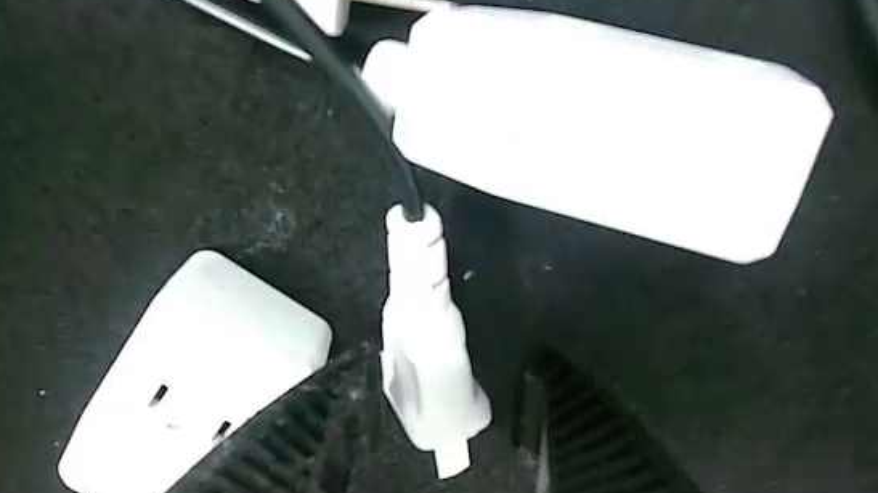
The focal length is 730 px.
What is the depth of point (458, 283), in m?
0.129
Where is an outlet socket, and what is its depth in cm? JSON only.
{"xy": [195, 384], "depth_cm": 11.8}
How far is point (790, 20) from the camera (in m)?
0.107
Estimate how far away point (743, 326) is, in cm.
13.1
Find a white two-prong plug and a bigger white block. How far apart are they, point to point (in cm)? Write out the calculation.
White two-prong plug: pixel (430, 366), depth ≈ 11.8 cm
Bigger white block: pixel (604, 126), depth ≈ 8.4 cm
Gap across the image ≈ 3.8 cm
Depth gap = 11.8 − 8.4 = 3.4 cm
Total distance = √(gap across the image² + depth gap²) = √(3.8² + 3.4²) = 5.1 cm
